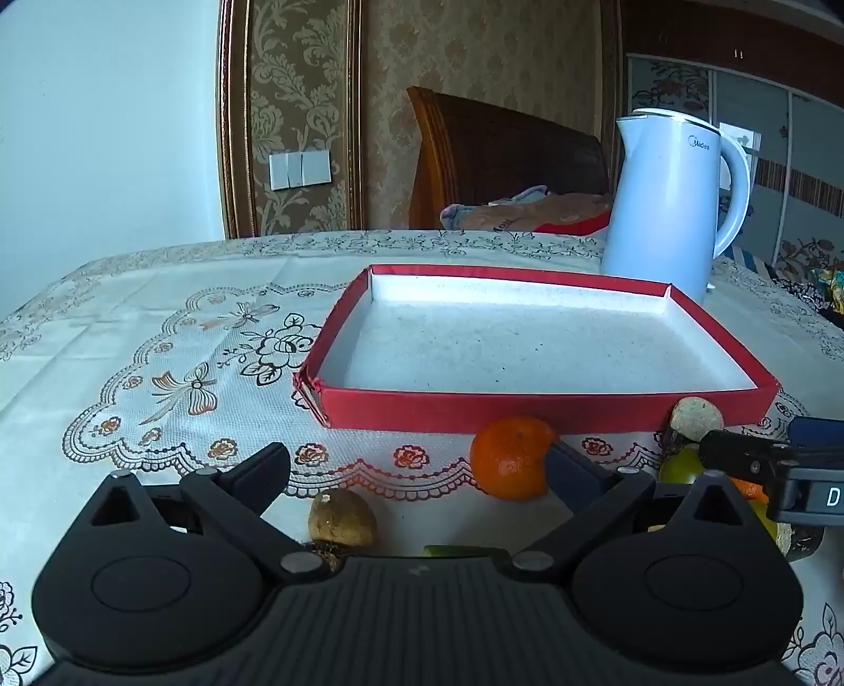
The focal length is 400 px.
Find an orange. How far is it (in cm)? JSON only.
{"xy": [508, 451], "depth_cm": 16.8}
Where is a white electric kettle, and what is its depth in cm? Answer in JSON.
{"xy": [663, 237], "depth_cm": 37.6}
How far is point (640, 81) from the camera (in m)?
2.527
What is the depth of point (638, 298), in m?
0.356
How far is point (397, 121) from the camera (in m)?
1.106
